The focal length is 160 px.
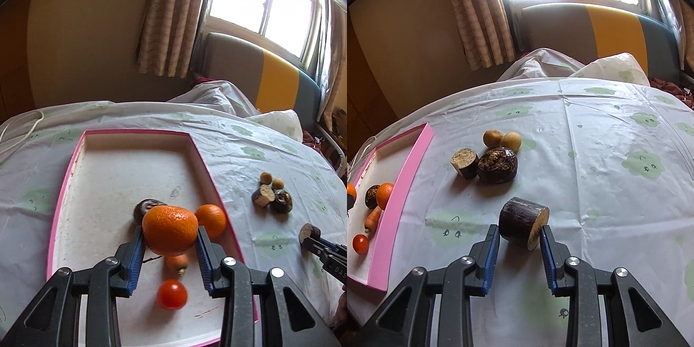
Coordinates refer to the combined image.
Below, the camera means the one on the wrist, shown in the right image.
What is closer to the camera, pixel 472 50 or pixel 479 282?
pixel 479 282

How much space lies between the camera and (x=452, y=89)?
114.3 cm

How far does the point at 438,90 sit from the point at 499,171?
1.39m

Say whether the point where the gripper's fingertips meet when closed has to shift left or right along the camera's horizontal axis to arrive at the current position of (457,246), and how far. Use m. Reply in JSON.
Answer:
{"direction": "left", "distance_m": 0.059}

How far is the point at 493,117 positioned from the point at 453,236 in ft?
0.69

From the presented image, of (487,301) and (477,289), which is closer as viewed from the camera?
(477,289)

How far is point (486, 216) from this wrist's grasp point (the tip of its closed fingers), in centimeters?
4.3

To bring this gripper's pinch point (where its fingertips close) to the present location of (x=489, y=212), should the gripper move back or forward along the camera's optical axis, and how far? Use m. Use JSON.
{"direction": "forward", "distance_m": 0.029}

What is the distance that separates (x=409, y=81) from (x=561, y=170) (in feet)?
5.26

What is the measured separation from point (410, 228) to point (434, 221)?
0.04 metres

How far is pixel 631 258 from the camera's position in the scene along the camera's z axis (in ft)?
0.32

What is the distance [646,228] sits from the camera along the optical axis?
4.32 inches

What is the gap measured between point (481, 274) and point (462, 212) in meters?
0.10

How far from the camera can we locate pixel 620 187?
0.14m

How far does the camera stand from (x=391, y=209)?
0.15m

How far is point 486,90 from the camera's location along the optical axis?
380 millimetres

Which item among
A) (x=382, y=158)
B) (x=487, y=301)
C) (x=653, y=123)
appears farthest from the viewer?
(x=382, y=158)

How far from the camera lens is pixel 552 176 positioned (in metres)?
0.17

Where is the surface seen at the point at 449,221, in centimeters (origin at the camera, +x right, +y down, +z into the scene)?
(-7.5, 5.0, 15.6)

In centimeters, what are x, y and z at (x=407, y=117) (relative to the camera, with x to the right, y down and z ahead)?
(-33.0, -17.2, 38.3)

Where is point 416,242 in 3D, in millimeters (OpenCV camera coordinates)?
(-116, 74, 144)

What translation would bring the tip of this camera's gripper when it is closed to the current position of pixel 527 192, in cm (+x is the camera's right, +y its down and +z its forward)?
(0.7, -2.7, 3.6)

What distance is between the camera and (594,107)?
248mm

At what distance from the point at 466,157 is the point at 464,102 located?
244mm

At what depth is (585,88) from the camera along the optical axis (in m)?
0.30

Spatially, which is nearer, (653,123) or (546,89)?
(653,123)

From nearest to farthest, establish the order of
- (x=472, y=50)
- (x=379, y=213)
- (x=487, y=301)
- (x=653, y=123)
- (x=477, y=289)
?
(x=477, y=289) → (x=487, y=301) → (x=379, y=213) → (x=653, y=123) → (x=472, y=50)
